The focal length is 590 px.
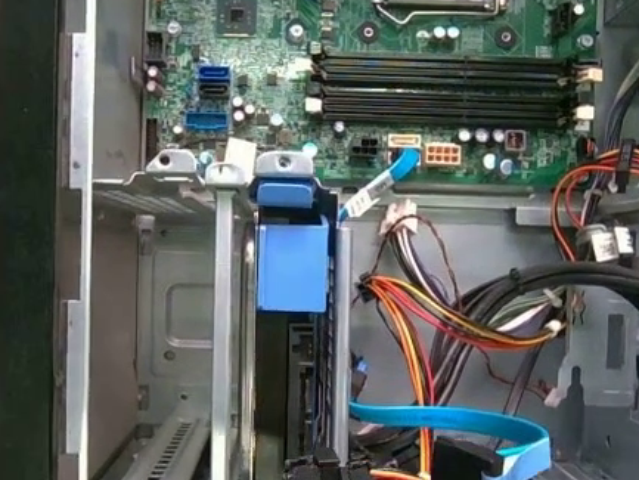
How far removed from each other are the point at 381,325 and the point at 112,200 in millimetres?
169

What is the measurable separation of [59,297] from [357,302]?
198mm

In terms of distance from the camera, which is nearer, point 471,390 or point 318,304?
point 318,304

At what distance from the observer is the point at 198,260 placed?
334 millimetres

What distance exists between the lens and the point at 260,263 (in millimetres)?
178

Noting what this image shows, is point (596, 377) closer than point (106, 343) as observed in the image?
No

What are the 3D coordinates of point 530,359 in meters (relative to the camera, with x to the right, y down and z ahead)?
(0.117, 0.067, 0.328)

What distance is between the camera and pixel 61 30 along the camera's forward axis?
164 millimetres

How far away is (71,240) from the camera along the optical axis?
0.548 feet

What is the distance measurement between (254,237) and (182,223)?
0.153 meters

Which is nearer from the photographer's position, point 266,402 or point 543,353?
point 266,402

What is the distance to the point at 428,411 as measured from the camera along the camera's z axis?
226mm

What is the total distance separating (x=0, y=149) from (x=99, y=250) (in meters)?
0.098

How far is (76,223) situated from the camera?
6.60 inches

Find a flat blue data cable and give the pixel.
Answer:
(452, 427)

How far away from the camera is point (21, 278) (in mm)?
158

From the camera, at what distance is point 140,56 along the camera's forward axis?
0.313 meters

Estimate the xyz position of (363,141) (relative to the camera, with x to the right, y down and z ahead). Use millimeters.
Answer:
(23, -53, 318)
